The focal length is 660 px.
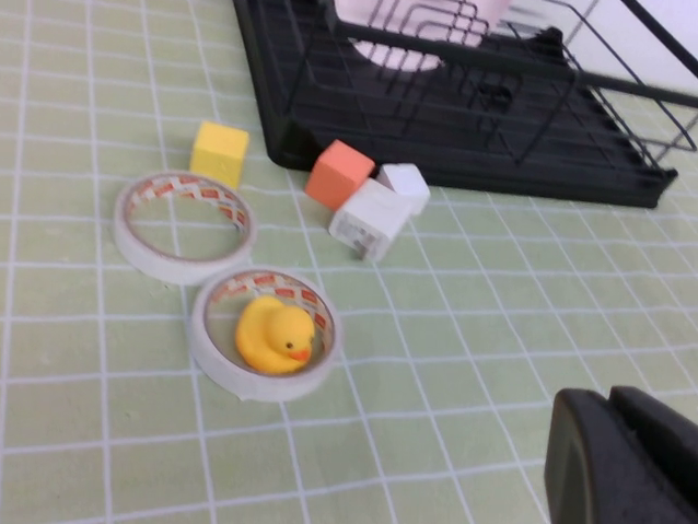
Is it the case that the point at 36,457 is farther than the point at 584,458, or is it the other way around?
the point at 36,457

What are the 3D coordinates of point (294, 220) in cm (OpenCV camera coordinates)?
(-4.1, -3.1, 49.3)

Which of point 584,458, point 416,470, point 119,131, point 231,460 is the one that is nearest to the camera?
point 584,458

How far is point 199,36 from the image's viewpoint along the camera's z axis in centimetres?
62.9

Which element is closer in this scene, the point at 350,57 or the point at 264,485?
the point at 264,485

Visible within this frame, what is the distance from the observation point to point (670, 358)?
0.527 metres

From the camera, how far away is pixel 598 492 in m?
0.081

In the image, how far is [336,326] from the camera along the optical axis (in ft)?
1.352

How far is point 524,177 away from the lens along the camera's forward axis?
23.88 inches

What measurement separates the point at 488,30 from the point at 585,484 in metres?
0.698

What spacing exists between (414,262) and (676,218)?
13.58 inches

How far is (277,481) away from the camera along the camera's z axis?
34.7 cm

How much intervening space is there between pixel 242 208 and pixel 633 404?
37.9 centimetres

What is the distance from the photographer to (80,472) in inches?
12.55

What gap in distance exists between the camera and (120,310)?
389 millimetres

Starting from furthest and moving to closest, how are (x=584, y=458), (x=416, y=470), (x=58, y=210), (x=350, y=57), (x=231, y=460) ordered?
(x=350, y=57) > (x=58, y=210) > (x=416, y=470) > (x=231, y=460) > (x=584, y=458)

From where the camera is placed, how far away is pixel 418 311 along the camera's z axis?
47.0 cm

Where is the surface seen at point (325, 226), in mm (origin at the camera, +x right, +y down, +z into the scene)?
(-18, -27, 500)

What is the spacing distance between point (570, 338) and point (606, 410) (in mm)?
426

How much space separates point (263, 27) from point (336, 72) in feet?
0.262

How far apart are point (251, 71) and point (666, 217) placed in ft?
1.446

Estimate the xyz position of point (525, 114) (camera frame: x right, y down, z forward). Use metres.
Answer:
(0.190, -0.159, 0.719)

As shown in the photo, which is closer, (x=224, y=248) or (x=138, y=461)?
(x=138, y=461)
